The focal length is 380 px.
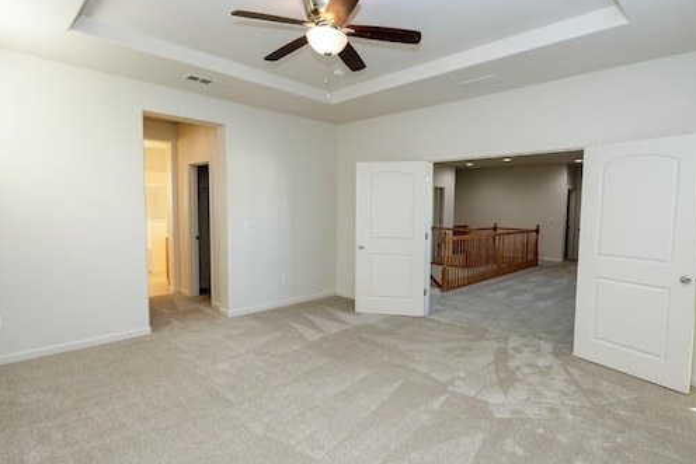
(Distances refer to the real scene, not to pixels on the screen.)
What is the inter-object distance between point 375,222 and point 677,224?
3243 mm

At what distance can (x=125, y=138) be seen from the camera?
414 centimetres

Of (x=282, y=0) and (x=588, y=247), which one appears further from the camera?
(x=588, y=247)

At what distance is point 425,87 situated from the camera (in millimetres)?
4076

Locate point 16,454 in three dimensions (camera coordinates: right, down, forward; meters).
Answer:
(-1.86, 1.26, 2.28)

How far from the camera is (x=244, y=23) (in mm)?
3075

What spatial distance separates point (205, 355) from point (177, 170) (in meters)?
3.60

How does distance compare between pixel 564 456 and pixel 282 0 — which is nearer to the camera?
pixel 564 456

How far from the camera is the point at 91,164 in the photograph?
3.96 metres

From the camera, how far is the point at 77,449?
2314mm

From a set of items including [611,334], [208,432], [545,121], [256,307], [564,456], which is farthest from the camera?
[256,307]

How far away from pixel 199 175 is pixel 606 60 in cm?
551

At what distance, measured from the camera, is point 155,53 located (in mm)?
3463

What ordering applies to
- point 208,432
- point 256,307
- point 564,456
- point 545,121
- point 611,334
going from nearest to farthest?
point 564,456, point 208,432, point 611,334, point 545,121, point 256,307

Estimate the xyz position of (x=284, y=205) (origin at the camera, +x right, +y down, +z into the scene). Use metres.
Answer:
(-0.89, -0.38, 5.48)

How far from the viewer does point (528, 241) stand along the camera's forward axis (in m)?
9.18

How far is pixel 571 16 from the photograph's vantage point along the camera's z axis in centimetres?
272

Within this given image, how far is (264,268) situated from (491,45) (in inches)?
151

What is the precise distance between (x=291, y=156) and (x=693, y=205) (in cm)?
455

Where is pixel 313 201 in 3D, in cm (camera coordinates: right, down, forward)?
(-50, -47, 582)

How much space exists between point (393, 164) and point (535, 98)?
72.7 inches

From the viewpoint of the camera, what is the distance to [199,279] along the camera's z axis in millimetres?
6272
